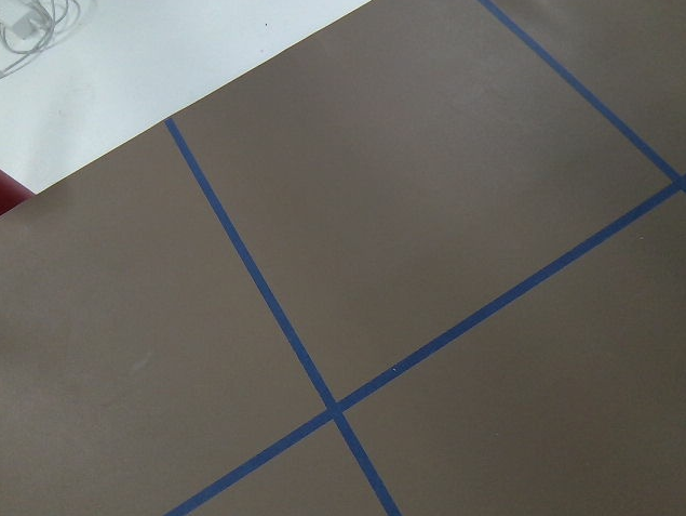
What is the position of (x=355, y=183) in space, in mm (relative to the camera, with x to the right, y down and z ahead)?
(14, -81, 547)

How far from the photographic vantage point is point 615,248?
0.485m

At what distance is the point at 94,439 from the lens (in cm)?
48.7

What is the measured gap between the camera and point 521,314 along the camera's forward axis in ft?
1.558

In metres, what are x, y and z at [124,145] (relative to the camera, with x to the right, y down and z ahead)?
(-0.264, -0.136, 0.607)

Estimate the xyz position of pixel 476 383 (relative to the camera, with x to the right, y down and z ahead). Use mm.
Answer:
(123, 115, 459)

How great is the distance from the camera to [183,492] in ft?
1.507

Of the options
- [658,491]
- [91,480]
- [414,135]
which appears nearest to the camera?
[658,491]

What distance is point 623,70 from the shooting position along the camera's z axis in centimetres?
55.1

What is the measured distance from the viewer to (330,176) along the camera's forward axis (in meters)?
0.554

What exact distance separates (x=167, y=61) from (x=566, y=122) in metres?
0.565

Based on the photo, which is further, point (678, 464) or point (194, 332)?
point (194, 332)

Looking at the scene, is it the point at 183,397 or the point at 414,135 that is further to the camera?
the point at 414,135

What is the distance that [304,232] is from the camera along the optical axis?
53.5 centimetres

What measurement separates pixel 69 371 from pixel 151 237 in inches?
6.37

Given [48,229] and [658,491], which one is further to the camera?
[48,229]

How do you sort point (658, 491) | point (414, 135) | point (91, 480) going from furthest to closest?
point (414, 135) → point (91, 480) → point (658, 491)

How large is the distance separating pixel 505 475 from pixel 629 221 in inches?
10.71

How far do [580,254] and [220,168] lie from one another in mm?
395

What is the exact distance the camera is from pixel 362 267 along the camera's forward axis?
0.512 meters

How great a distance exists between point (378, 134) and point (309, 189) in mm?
101

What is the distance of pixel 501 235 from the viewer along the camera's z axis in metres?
0.505

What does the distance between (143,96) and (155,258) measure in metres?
0.312
